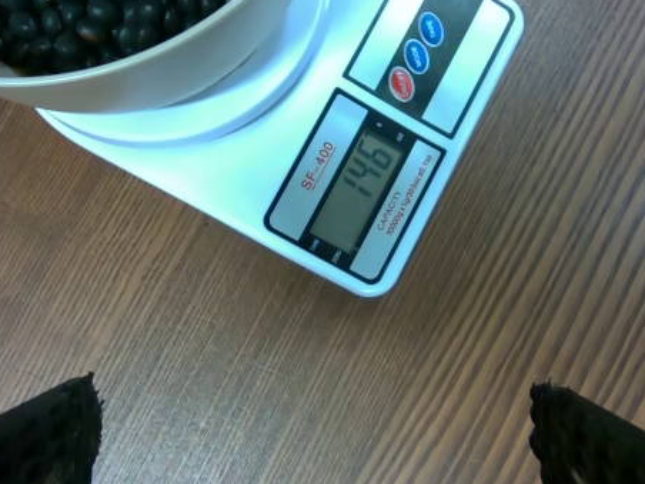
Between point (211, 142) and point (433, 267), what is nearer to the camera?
point (211, 142)

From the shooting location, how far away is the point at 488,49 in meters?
0.21

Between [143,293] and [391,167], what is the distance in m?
0.13

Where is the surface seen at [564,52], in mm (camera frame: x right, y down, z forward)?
(119, -94, 225)

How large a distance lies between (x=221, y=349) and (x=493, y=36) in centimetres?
18.9

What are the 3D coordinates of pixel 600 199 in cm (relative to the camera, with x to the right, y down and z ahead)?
(13.3, -2.1, 21.9)

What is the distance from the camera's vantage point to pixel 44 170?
22.2 cm

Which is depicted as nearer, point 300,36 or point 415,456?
point 300,36

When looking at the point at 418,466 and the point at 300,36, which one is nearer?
the point at 300,36

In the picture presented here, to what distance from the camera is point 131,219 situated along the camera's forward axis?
0.22m

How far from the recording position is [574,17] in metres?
0.23

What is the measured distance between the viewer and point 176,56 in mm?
123

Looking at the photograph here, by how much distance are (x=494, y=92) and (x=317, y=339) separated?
14.6 cm

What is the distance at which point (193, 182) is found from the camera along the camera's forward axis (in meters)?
0.20

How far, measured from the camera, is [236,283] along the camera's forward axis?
0.22 m

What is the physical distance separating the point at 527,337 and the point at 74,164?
0.23 metres

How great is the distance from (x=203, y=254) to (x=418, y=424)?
12.7cm

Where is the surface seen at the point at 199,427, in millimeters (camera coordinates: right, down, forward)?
(-56, 84, 211)

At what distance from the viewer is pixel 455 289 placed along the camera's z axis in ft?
0.71

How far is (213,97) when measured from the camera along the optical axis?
18.5cm

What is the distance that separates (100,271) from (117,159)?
2.18 inches
